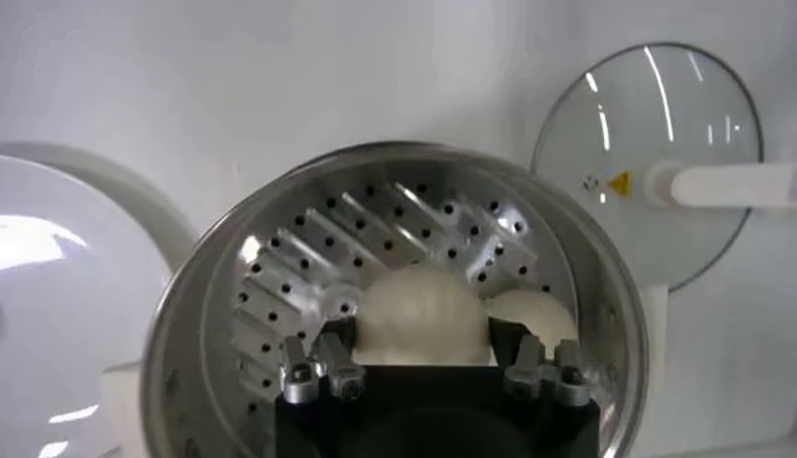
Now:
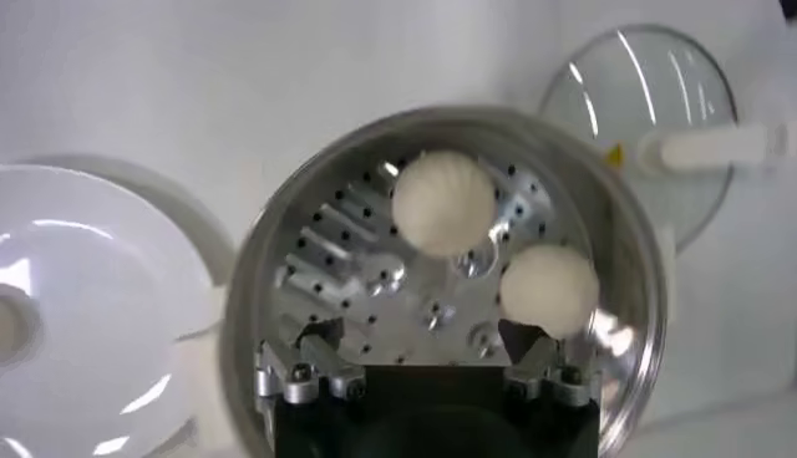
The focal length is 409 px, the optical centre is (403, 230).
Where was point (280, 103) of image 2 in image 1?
[262, 103]
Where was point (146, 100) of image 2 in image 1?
[118, 90]
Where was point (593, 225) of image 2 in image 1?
[579, 274]
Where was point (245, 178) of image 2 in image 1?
[221, 180]
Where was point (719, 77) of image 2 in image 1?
[748, 104]
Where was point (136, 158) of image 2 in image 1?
[106, 151]
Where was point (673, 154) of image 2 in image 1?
[683, 192]
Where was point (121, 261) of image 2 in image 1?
[86, 258]
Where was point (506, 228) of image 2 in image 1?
[482, 267]
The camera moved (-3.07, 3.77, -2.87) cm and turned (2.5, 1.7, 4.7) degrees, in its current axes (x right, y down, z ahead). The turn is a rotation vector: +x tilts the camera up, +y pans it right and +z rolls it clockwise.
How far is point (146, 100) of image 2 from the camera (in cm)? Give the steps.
Match in image 1: (118, 90)
Lens distortion: small
With the camera's turn undone = (118, 90) rotated by (-2.5, -1.7, -4.7) degrees = (93, 131)
Disparity in x = 93 − 146 = -53 px
Pixels from centre = 93 − 403 = -310 px
Depth = (focal length × move right − pixels from centre × move ahead) ÷ disparity = (409 × (-3.07) − (-310) × (-2.87)) ÷ (-53) = (-1255.63 − 889.7) ÷ (-53) = -2145.33 ÷ (-53) = 40.5 cm
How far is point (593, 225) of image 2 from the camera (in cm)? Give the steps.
Match in image 1: (579, 274)
Lens distortion: small
With the camera's turn undone = (579, 274) rotated by (-2.5, -1.7, -4.7) degrees = (569, 277)
Disparity in y = 277 − 225 = 52 px
Pixels from centre = 277 − 230 = 47 px
Depth = (focal length × move down − pixels from centre × move ahead) ÷ disparity = (409 × 3.77 − 47 × (-2.87)) ÷ 52 = (1541.93 − (-134.89)) ÷ 52 = 1676.82 ÷ 52 = 32.2 cm
